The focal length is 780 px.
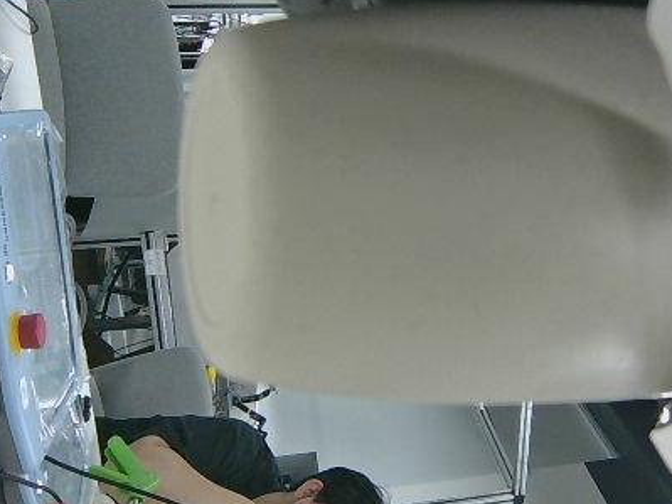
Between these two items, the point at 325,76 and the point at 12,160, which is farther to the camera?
the point at 12,160

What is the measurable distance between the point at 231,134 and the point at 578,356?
5.5 centimetres

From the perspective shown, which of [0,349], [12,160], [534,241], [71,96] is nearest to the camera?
[534,241]

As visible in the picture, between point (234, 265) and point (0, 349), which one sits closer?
point (234, 265)

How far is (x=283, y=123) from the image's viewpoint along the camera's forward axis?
0.331 feet

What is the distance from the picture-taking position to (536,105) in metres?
0.097

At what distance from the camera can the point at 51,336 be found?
2.535ft

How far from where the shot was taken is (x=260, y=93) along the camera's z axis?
10.3cm

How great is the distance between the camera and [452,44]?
100 millimetres

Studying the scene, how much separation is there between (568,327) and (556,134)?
2.5 cm

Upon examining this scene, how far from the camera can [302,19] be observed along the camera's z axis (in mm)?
108

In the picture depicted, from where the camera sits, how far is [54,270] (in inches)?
31.69

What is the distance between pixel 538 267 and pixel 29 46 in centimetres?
108.2

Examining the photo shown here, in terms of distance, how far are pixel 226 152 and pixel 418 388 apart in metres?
0.041

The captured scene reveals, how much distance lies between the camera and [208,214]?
0.377 feet

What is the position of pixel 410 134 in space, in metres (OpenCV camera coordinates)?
(0.009, -0.015, 0.098)

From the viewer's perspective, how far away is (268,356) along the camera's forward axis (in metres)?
0.109

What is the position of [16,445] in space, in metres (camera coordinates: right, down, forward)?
(-0.256, 0.155, 0.669)

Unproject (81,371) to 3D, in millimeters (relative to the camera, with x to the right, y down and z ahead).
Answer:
(-269, 127, 874)

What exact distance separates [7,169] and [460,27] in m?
0.635

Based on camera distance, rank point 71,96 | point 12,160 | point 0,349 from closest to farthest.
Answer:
1. point 0,349
2. point 12,160
3. point 71,96

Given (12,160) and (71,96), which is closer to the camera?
(12,160)

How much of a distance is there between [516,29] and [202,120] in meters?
0.047
